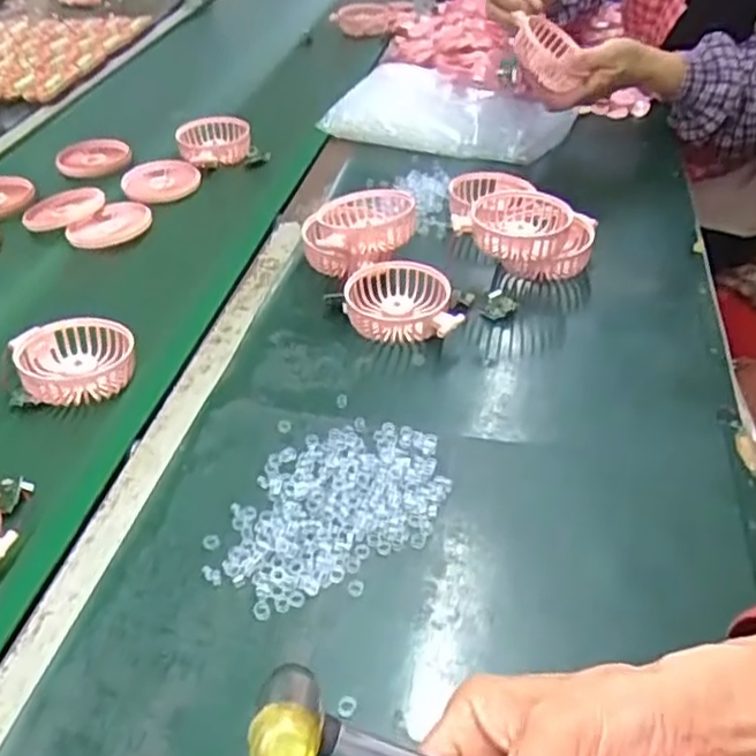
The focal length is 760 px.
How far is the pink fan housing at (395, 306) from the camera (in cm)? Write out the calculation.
Edges: (348, 319), (462, 320)
Physical size ≈ 9.9 cm
Size in pixels = √((462 − 348)² + (320 − 319)²) = 114 px
Distance = focal length × physical size / size in pixels = 760 × 9.9 / 114 = 66.0 cm
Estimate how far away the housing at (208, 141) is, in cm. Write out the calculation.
Edges: (175, 139), (251, 139)
Physical size ≈ 9.3 cm
Size in pixels = 251 − 175 = 76 px
Distance = focal length × physical size / size in pixels = 760 × 9.3 / 76 = 93.0 cm
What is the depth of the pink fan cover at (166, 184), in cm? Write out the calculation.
Edges: (120, 187), (201, 177)
Physical size ≈ 9.4 cm
Size in pixels = √((201 − 120)² + (187 − 177)²) = 82 px
Distance = focal length × physical size / size in pixels = 760 × 9.4 / 82 = 87.1 cm
